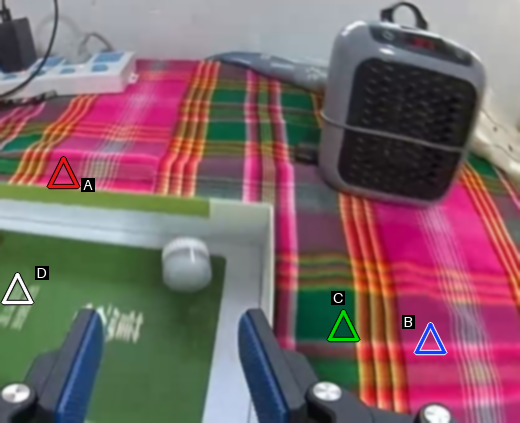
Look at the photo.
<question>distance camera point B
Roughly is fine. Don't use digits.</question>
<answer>Twenty-one centimetres</answer>
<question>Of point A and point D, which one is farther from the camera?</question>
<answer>Point A</answer>
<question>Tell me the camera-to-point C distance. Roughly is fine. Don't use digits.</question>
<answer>Twenty-one centimetres</answer>
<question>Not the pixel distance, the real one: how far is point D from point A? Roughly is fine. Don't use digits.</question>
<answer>Twelve centimetres</answer>
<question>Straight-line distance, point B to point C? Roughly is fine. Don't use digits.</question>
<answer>Six centimetres</answer>
